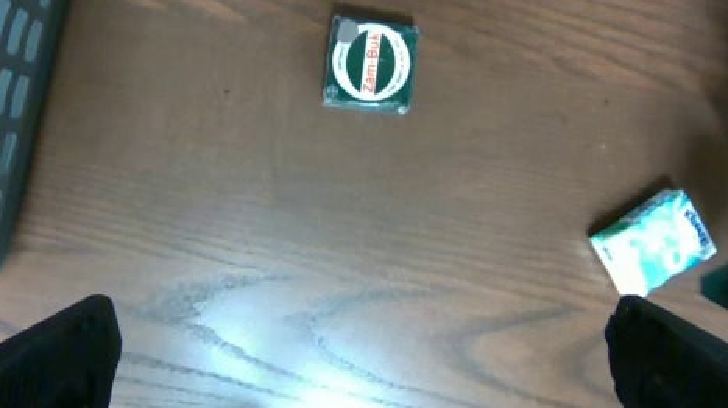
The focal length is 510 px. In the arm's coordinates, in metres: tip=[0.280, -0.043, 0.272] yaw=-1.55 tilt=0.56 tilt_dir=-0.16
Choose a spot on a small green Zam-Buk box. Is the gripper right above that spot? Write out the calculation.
Small green Zam-Buk box: pixel (374, 45)
Where the gripper would land: (315, 229)
Gap right in the picture ≈ 0.039 m
Gap up in the picture ≈ 0.132 m
Picture right, in the arm's axes = (cos(yaw), sin(yaw)) = (cos(-1.55), sin(-1.55)) = (0.021, -1.000)
Picture up, in the arm's axes = (-sin(yaw), cos(yaw)) = (1.000, 0.021)
Move = gap right * picture right + gap up * picture up = 0.039 * (0.021, -1.000) + 0.132 * (1.000, 0.021) = (0.133, -0.036) m
Goal = tip + move = (0.280, -0.043) + (0.133, -0.036) = (0.413, -0.079) m
Length of the move = sqrt(0.133^2 + (-0.036)^2) = 0.138 m
Lined up (within 0.02 m)? 0.138 >= 0.02, so no
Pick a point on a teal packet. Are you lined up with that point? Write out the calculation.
Teal packet: pixel (655, 245)
Where the gripper would land: (315, 229)
Gap right in the picture ≈ 0.245 m
Gap up in the picture ≈ -0.009 m
Picture right, in the arm's axes = (cos(yaw), sin(yaw)) = (cos(-1.55), sin(-1.55)) = (0.021, -1.000)
Picture up, in the arm's axes = (-sin(yaw), cos(yaw)) = (1.000, 0.021)
Move = gap right * picture right + gap up * picture up = 0.245 * (0.021, -1.000) + (-0.009) * (1.000, 0.021) = (-0.004, -0.245) m
Goal = tip + move = (0.280, -0.043) + (-0.004, -0.245) = (0.276, -0.288) m
Length of the move = sqrt((-0.004)^2 + (-0.245)^2) = 0.245 m
Lined up (within 0.02 m)? 0.245 >= 0.02, so no
